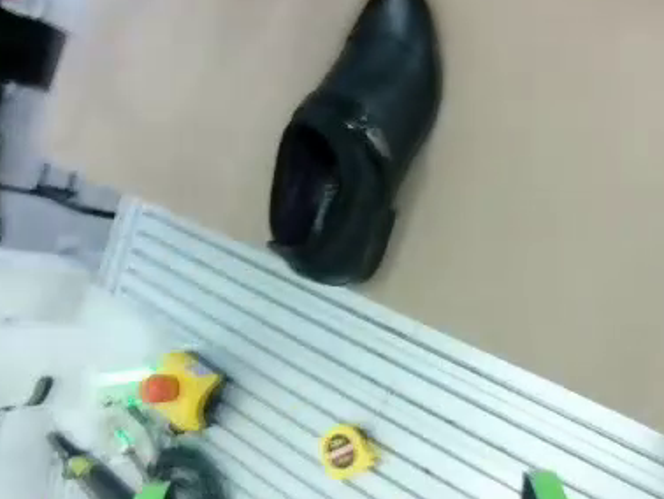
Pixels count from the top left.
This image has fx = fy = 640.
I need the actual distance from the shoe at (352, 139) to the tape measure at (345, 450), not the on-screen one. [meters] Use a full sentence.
distance from the shoe at (352, 139) to the tape measure at (345, 450) is roughly 0.364 metres
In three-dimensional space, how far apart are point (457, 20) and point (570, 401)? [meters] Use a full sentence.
Taking depth into account, point (457, 20) and point (570, 401) are 0.364 metres apart.
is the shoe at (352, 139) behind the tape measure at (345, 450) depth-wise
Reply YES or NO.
NO.
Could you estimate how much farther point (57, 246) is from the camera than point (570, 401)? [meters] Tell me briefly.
The extra depth of point (57, 246) over point (570, 401) is 1.784 metres.
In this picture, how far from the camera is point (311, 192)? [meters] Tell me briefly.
The image puts point (311, 192) at a depth of 0.493 metres.
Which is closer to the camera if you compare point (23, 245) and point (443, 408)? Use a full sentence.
In this photo, of point (23, 245) and point (443, 408), the one closer to the camera is point (443, 408).
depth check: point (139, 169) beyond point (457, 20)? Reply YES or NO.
YES.
